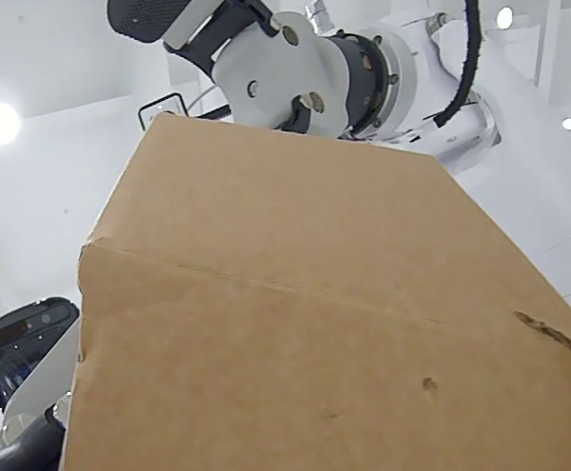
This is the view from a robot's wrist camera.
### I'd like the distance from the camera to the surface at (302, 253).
Somewhere near 8.3 cm.

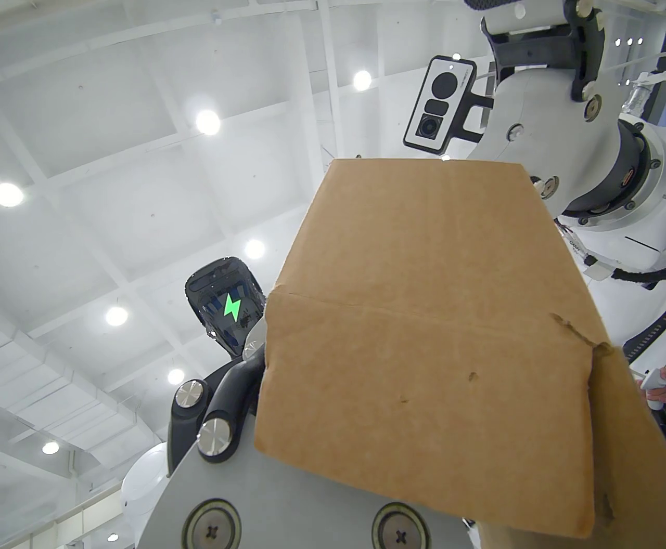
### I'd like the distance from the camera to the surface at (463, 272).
Somewhere near 6.5 cm.

